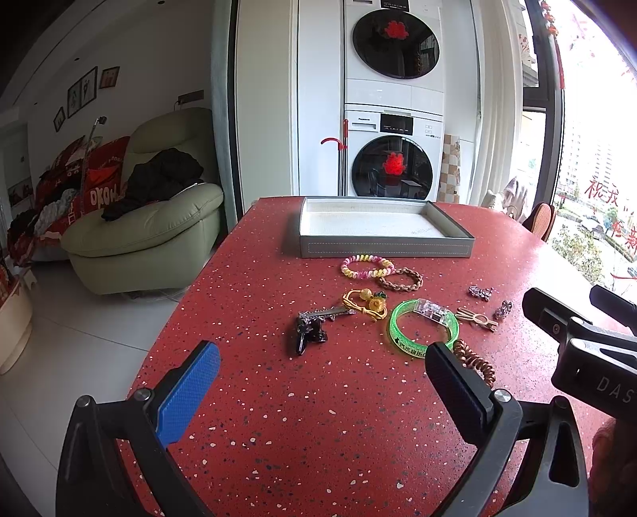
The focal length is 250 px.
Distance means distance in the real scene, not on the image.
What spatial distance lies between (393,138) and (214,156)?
1055 millimetres

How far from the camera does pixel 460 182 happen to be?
4.453 ft

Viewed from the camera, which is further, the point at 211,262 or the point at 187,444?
the point at 211,262

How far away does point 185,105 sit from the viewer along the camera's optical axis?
1.46 meters

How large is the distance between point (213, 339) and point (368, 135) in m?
1.33

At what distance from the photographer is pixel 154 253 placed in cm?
88.3

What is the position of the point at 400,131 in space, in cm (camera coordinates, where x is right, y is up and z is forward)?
(44.6, 79.5, 117.1)

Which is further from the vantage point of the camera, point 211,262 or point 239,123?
point 239,123

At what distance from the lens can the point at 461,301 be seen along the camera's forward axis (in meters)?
0.27

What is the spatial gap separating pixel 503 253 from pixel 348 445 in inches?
17.45

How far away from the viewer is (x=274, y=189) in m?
1.12

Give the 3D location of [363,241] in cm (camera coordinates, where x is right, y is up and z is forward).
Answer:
(6.1, 4.4, 34.7)

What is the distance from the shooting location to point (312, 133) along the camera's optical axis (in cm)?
123.8

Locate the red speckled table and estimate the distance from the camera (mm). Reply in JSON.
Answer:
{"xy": [319, 438], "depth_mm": 149}

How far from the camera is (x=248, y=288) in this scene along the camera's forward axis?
0.31 m

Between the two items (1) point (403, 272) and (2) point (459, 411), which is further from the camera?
(1) point (403, 272)

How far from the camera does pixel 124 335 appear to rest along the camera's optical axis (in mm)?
875

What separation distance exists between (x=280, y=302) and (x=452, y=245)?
0.917 feet
